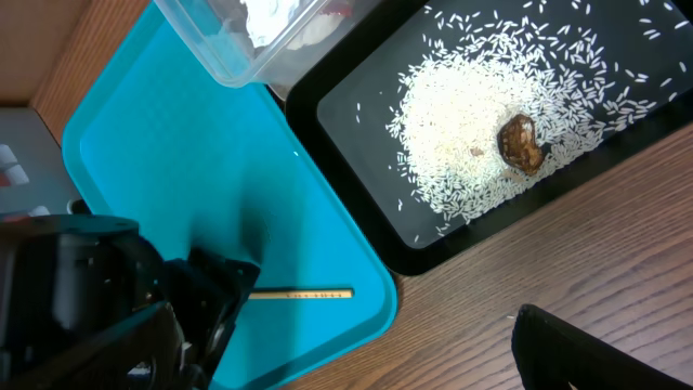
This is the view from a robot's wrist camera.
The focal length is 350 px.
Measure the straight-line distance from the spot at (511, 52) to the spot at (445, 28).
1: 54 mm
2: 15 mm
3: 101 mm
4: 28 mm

1

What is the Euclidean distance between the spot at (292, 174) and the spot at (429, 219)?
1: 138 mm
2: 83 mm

1

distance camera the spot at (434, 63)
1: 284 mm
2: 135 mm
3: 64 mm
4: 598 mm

1

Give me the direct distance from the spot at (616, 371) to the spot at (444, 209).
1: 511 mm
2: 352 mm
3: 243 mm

3

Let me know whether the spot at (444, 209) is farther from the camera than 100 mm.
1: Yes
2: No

1

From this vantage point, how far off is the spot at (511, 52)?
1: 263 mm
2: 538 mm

1

